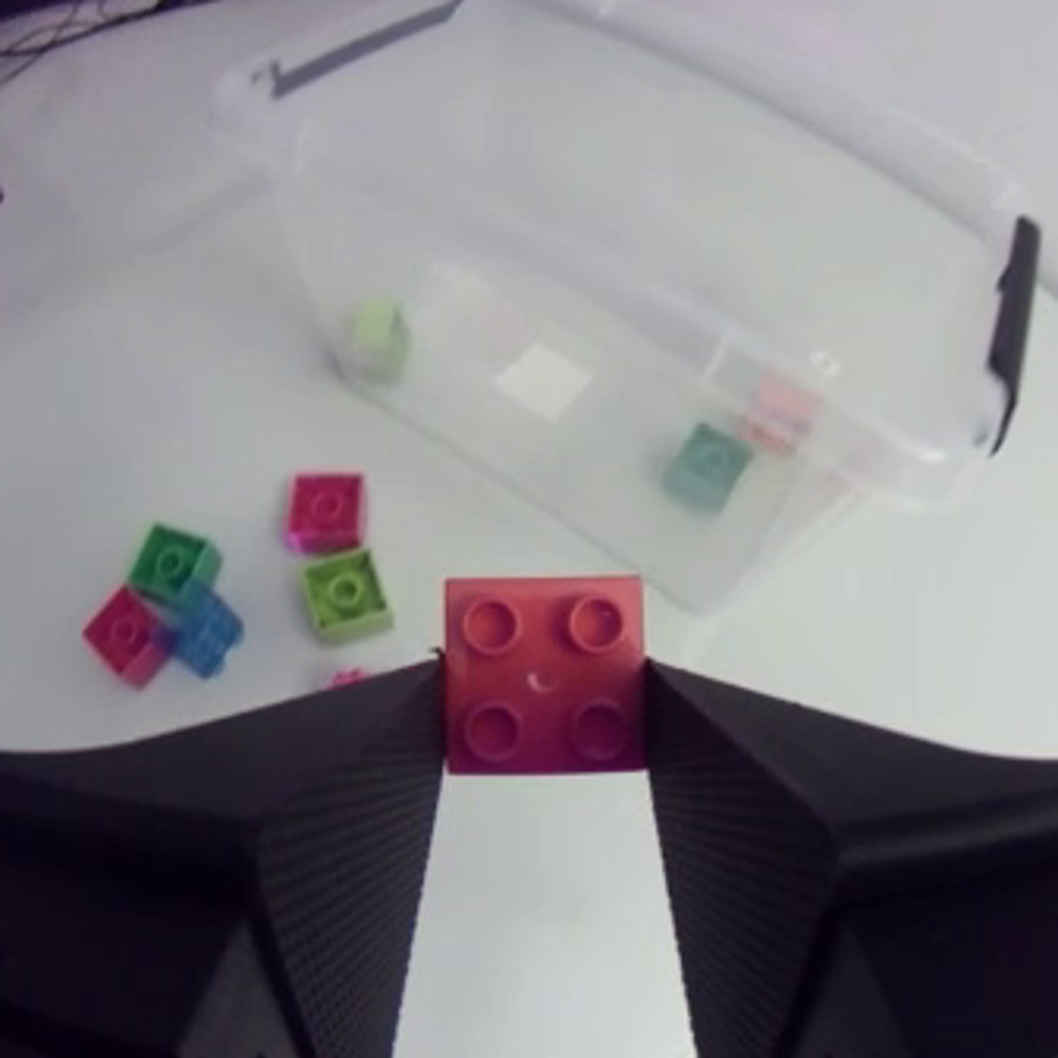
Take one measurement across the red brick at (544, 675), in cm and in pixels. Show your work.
True size ≈ 2.9 cm
Edge pixels: (544, 579), (544, 773)
Apparent size = 773 − 579 = 194 px
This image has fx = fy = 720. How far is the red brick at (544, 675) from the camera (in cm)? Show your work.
Distance from the camera = focal length × true size ÷ apparent size = 720 × 2.9 ÷ 194 = 10.8 cm
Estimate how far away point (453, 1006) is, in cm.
21.9
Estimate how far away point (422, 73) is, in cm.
29.7
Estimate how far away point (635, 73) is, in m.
0.294
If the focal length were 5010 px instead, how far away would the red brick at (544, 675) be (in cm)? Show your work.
Distance from the camera = focal length × true size ÷ apparent size = 5010 × 2.9 ÷ 194 = 74.9 cm
